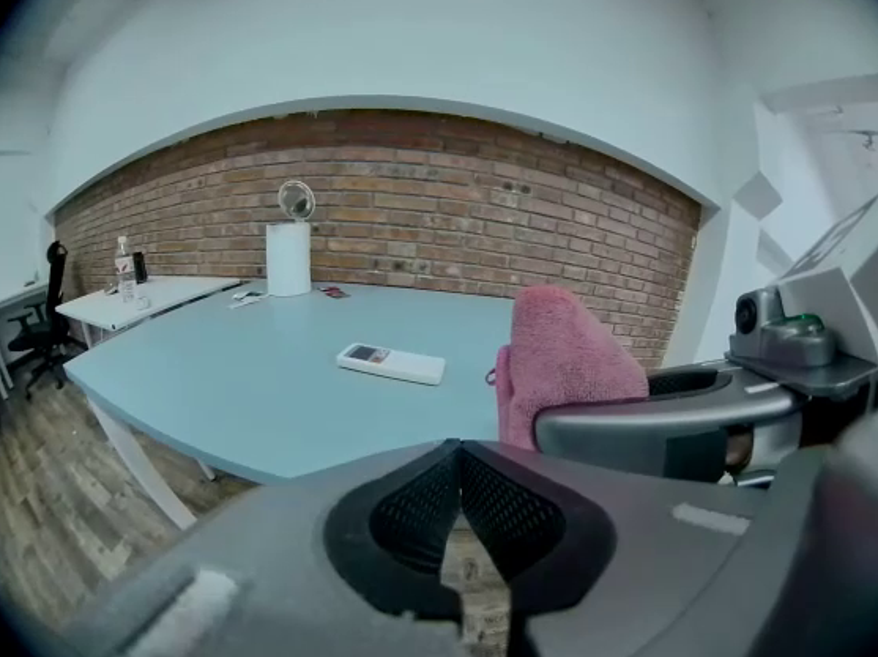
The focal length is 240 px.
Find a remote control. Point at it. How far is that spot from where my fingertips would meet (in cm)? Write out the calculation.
Where the fingertips would meet: at (473, 433), depth: about 11.0 cm
Remote control: at (391, 364), depth: about 33.0 cm
Ahead = object depth - fingertip depth = 33.0 - 11.0 = 22.0 cm
Right of the fingertips: about -10.1 cm
Down from the fingertips: about 0.5 cm
Distance = sqrt(ahead^2 + right^2 + down^2) = sqrt(22.0^2 + (-10.1)^2 + 0.5^2) = 24.2 cm
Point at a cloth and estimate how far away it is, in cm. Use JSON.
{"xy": [565, 364], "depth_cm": 10.2}
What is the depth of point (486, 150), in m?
0.76
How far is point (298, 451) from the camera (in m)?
0.18
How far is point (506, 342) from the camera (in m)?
0.49
